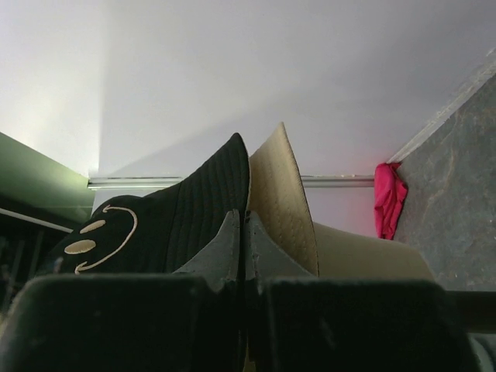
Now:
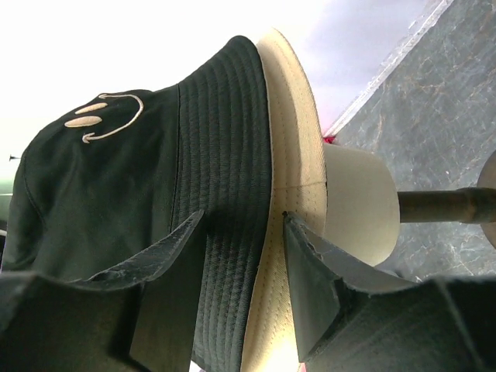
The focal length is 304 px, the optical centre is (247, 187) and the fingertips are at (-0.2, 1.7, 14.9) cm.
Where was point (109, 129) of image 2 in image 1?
[101, 256]
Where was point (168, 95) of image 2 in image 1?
[165, 207]
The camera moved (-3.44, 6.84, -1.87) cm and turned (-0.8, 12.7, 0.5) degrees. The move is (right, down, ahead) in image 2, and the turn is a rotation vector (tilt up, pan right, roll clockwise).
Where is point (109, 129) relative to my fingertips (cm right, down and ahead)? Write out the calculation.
Same point in image 1: (101, 256)
Lens distortion: small
Corrected for the turn = (101, 256) rotated by (0.8, -12.7, -0.5) degrees = (8, 263)
Parallax in y = 263 − 129 = 134 px
Pixels from centre = 263 − 187 = 76 px
Depth = (focal length × move down − pixels from centre × move ahead) / parallax = (304 × 6.84 − 76 × (-1.87)) / 134 = (2079.36 − (-142.12)) / 134 = 2221.48 / 134 = 16.6 cm
Right of the camera = (x − centre x) × depth / focal length = (109 − 247) × 16.6 / 304 = -7.5 cm
Down from the camera = (y − centre y) × depth / focal length = (129 − 187) × 16.6 / 304 = -3.2 cm
From the fingertips = (right, down, depth) − fingertips = (-7.5, -3.2, 16.6) − (-0.2, 1.7, 14.9) = (-7.3, -4.9, 1.7) cm
Would closing now pinch that exact spot? no
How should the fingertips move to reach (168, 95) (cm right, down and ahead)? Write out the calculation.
Same point in image 1: (165, 207)
Lens distortion: small
Corrected for the turn = (165, 207) rotated by (0.8, -12.7, -0.5) degrees = (87, 205)
Parallax in y = 205 − 95 = 110 px
Pixels from centre = 205 − 187 = 18 px
Depth = (focal length × move down − pixels from centre × move ahead) / parallax = (304 × 6.84 − 18 × (-1.87)) / 110 = (2079.36 − (-33.66)) / 110 = 2113.02 / 110 = 19.2 cm
Right of the camera = (x − centre x) × depth / focal length = (168 − 247) × 19.2 / 304 = -5.0 cm
Down from the camera = (y − centre y) × depth / focal length = (95 − 187) × 19.2 / 304 = -5.8 cm
From the fingertips = (right, down, depth) − fingertips = (-5.0, -5.8, 19.2) − (-0.2, 1.7, 14.9) = (-4.8, -7.5, 4.3) cm
Would closing now pinch that exact spot? no
